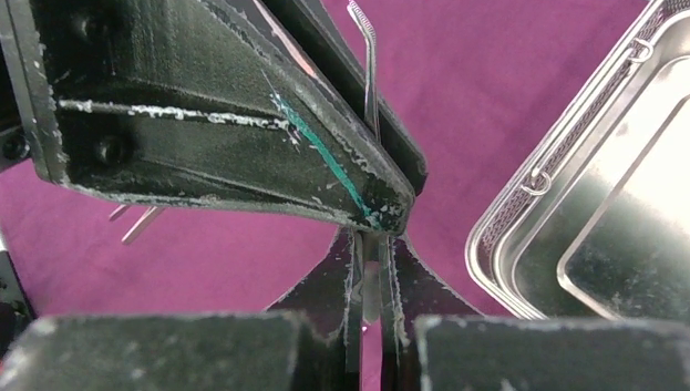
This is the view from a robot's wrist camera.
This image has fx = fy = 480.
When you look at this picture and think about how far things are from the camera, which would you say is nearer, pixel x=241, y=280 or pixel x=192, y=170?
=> Pixel x=192, y=170
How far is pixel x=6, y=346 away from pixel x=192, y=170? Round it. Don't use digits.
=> Fifty centimetres
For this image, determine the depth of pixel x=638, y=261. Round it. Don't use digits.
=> Thirty centimetres
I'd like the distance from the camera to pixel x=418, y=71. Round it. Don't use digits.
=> Forty-three centimetres
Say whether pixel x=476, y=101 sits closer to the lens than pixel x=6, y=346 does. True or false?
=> True
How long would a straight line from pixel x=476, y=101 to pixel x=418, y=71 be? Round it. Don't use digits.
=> Seven centimetres
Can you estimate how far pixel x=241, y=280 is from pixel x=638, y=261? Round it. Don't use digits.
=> Thirty-one centimetres
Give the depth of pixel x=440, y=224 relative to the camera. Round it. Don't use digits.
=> Thirty-seven centimetres
